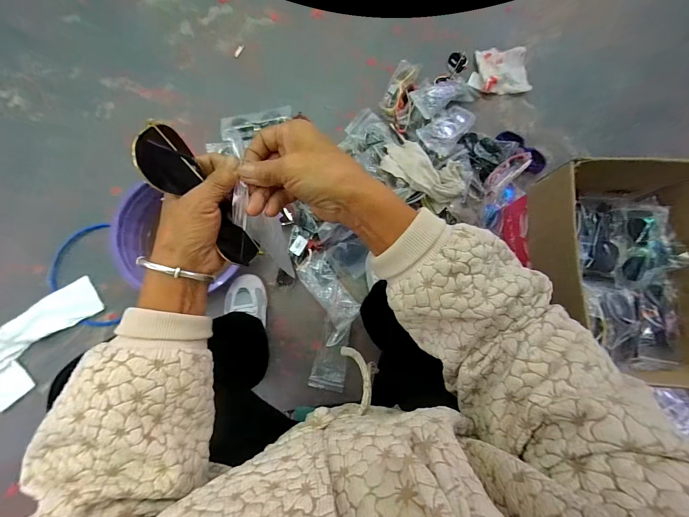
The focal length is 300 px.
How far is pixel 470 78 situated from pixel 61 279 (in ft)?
3.953

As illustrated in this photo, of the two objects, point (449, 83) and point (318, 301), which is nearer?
point (318, 301)

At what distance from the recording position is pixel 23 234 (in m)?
0.855

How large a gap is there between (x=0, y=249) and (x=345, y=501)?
1.175m

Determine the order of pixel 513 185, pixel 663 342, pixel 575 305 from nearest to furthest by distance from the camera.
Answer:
pixel 575 305 < pixel 663 342 < pixel 513 185

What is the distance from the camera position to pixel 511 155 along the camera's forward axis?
757 millimetres

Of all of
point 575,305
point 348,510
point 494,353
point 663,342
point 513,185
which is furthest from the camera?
point 513,185

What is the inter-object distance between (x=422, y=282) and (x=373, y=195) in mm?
77

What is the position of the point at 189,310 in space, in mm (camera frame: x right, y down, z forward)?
(-136, 46, 266)

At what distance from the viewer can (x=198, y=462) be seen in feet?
0.816

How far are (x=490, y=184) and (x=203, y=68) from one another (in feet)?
2.744

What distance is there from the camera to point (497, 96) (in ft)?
2.738

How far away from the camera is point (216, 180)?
0.825ft

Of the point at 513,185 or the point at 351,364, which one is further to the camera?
the point at 513,185

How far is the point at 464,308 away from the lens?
21.9 centimetres

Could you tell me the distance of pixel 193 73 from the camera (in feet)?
2.796

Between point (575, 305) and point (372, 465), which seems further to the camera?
point (575, 305)

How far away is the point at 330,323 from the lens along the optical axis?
71.3 centimetres

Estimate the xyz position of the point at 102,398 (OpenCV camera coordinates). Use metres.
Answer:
(-0.167, 0.096, 0.208)

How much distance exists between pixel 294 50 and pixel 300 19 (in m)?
0.079

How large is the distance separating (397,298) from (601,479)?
0.153 meters

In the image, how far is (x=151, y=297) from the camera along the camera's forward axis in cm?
24.5

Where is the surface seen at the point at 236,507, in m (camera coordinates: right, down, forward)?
(-0.062, 0.144, 0.174)
